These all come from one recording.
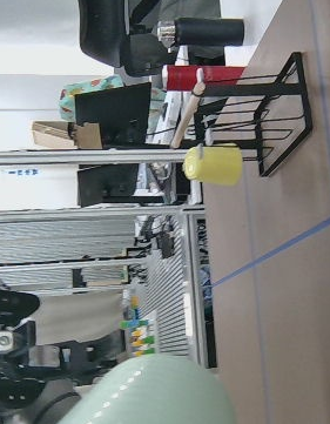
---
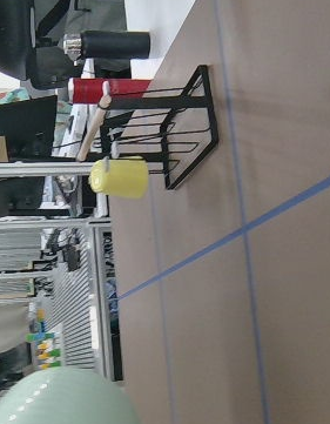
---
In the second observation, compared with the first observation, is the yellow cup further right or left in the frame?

left

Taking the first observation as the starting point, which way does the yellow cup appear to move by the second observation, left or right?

left

